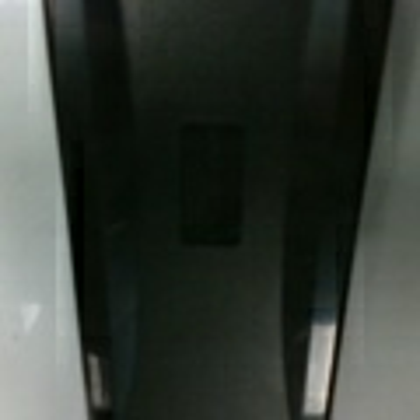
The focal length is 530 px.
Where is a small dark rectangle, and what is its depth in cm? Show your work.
Position in the image: (211, 155)
Opposite edges: (211, 124), (211, 243)
Apparent span = 243 - 124 = 119 px
Real span: about 2.0 cm
Distance from the camera = focal length * real span / apparent span = 530 * 2.0 / 119 = 8.9 cm
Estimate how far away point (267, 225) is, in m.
0.086
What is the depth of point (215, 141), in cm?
8.0
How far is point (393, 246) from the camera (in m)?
0.137
